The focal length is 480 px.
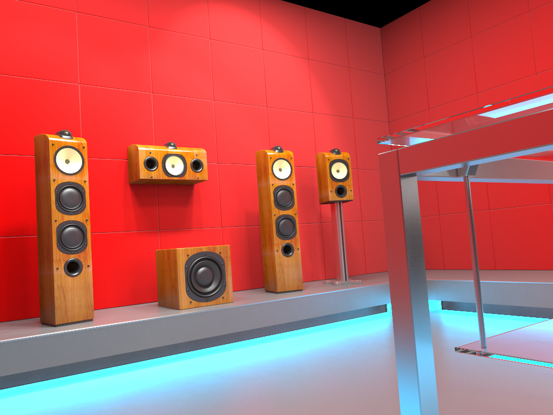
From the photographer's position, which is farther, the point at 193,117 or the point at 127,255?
the point at 193,117

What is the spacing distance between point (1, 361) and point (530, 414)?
2.11 metres

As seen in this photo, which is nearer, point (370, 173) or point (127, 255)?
point (127, 255)

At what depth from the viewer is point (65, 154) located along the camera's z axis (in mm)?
2600

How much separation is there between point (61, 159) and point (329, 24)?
2.99 metres

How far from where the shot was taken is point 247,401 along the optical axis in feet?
6.04

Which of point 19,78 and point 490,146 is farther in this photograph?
point 19,78

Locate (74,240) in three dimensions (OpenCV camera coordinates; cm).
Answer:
(-108, 17, 256)

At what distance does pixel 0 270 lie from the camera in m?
2.84

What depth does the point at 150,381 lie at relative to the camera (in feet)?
7.33

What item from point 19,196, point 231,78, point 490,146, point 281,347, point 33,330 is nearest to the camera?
point 490,146

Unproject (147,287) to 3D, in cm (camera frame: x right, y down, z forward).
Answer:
(-89, 56, 332)

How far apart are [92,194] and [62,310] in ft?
3.06

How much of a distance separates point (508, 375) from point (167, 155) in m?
2.38

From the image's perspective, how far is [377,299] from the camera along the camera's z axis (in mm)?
3458

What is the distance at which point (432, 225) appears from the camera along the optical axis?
4483mm

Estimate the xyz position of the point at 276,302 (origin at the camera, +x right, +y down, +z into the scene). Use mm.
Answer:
(2, 591, 2969)

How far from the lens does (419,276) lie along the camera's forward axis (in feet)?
1.44

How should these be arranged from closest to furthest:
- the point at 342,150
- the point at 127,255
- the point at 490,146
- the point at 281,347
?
the point at 490,146 < the point at 281,347 < the point at 127,255 < the point at 342,150

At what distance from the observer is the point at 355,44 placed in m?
4.74

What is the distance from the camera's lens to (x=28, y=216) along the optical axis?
2.95 meters

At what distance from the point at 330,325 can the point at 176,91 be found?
2.05 meters

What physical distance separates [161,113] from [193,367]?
189cm
